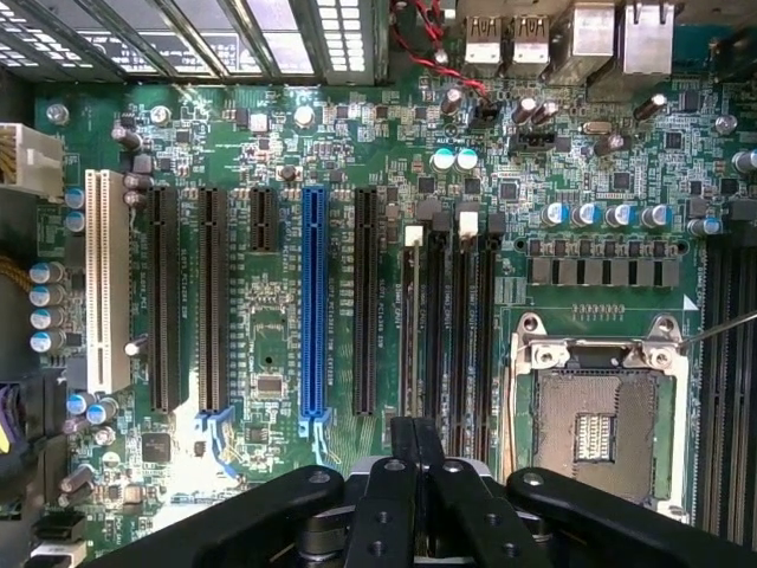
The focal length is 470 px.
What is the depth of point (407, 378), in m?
0.19
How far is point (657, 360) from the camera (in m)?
0.19
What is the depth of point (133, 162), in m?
0.19
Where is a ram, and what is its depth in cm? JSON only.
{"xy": [409, 333], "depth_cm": 18.9}
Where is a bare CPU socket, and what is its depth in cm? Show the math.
Position in the image: (596, 414)
Edges: (535, 431), (652, 437)
Size in the image = √((652 - 535)² + (437 - 431)²) = 117 px
Real size ≈ 4.9 cm
Depth = focal length × real size / size in the image = 470 × 4.9 / 117 = 19.7 cm
